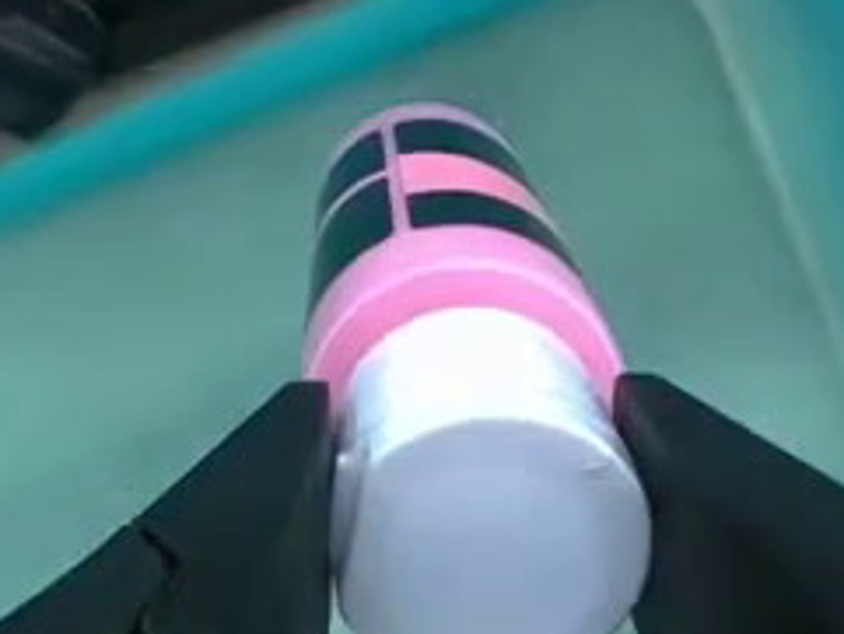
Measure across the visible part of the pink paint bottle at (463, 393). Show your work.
Actual size ≈ 2.6 cm
Edge pixels: (336, 413), (617, 371)
Apparent size = √((617 − 336)² + (413 − 371)²) = 284 px
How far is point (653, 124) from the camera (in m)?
0.21
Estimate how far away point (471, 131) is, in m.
0.16
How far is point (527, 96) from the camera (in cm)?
21.1
